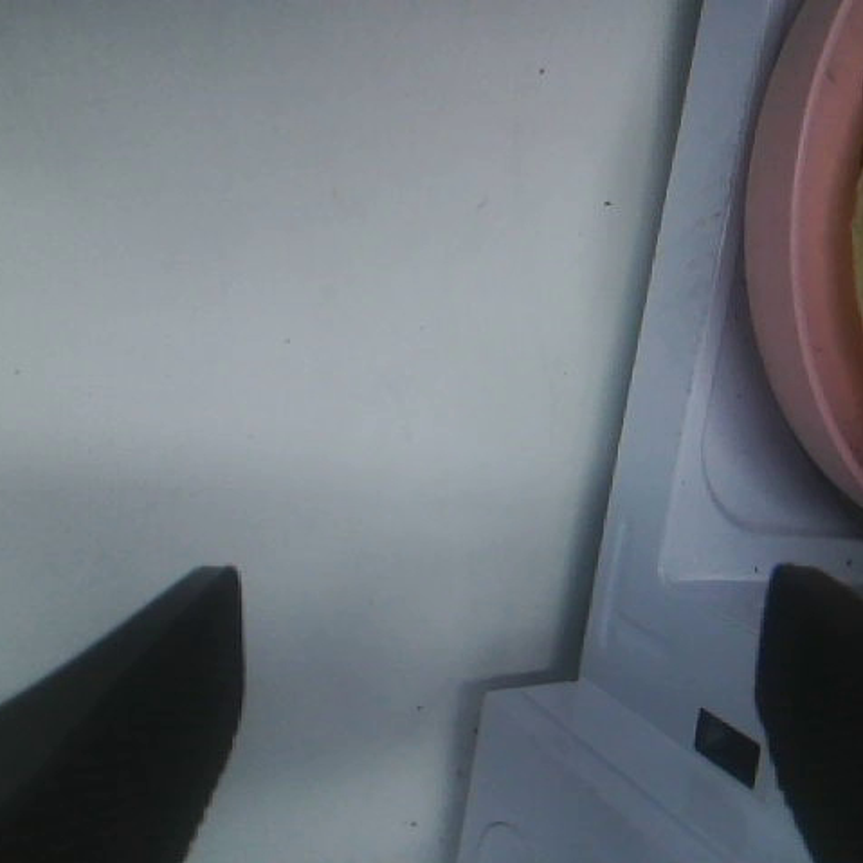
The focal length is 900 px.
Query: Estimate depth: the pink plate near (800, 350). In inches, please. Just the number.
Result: 9.4
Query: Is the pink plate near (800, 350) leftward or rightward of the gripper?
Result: right
